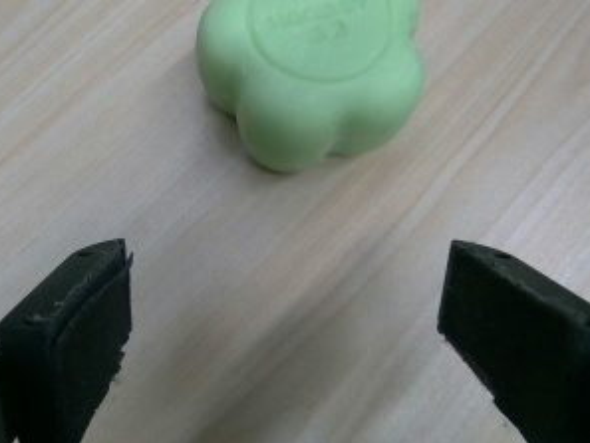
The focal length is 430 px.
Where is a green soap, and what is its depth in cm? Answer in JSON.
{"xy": [310, 70], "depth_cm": 11.0}
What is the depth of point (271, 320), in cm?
13.0
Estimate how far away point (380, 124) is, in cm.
11.4
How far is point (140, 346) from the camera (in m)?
0.13
